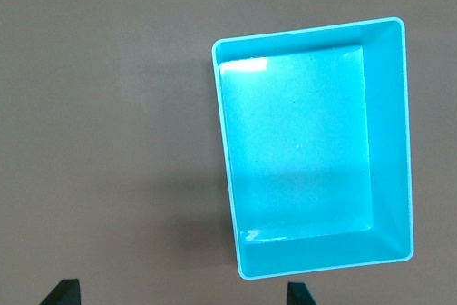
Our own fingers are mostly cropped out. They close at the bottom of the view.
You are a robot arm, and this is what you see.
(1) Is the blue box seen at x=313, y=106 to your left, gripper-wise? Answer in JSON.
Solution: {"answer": false}
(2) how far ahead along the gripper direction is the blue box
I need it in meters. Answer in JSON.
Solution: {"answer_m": 0.396}
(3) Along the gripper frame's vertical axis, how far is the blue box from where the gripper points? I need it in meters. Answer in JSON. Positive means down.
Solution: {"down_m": -0.102}
